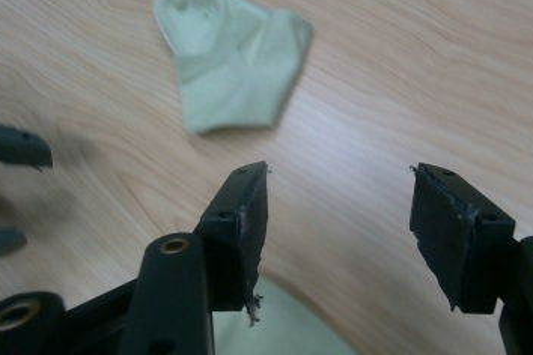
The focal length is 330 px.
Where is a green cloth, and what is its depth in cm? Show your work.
Pixel: (238, 42)
Opposite edges: (176, 63), (301, 63)
Size in pixels = 301 − 176 = 125 px
Physical size ≈ 8.5 cm
Depth = focal length × physical size ÷ size in pixels = 330 × 8.5 ÷ 125 = 22.4 cm
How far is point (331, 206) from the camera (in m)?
0.175
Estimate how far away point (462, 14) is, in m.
0.226
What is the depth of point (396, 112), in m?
0.197
